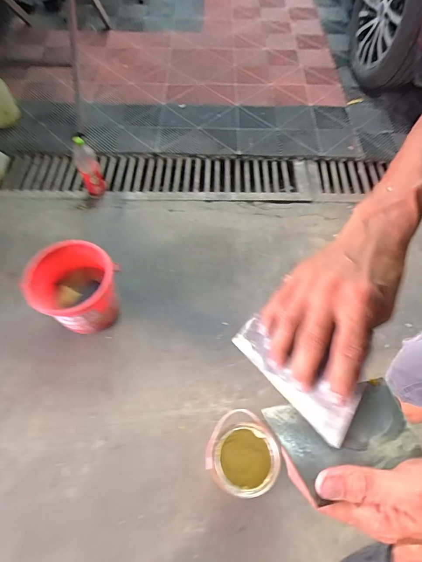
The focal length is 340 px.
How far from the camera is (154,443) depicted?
3.122ft

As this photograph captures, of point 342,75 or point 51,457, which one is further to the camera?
point 342,75

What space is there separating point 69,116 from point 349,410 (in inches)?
71.19

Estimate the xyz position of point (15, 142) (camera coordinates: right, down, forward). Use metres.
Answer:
(-0.961, -0.678, 1.668)

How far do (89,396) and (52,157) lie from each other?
1158mm

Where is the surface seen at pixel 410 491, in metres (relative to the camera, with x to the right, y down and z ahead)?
(0.136, 0.144, 0.232)

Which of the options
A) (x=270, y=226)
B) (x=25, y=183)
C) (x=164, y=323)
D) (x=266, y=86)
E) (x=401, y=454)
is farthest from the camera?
(x=266, y=86)

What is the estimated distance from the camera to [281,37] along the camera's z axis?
216.5cm

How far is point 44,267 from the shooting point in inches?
39.63

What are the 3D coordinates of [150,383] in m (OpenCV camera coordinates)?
(-0.184, 0.313, 1.034)

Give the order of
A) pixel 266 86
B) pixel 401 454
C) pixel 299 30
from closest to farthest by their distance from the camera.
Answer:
pixel 401 454 → pixel 266 86 → pixel 299 30

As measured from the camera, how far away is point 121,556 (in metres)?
0.834

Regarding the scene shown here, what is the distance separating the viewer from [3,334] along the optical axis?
110.6 cm

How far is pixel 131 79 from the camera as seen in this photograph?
6.249 feet

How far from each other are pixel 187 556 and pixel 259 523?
19.2 centimetres

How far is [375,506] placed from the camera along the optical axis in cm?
24.5

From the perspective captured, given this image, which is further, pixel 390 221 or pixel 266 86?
pixel 266 86

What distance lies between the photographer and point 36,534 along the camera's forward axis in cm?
85.3

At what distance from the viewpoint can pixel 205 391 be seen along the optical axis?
1.022 m

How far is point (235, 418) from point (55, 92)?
1.889 m

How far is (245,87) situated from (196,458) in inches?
72.20

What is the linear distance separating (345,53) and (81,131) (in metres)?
1.655

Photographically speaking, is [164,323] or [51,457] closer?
[51,457]
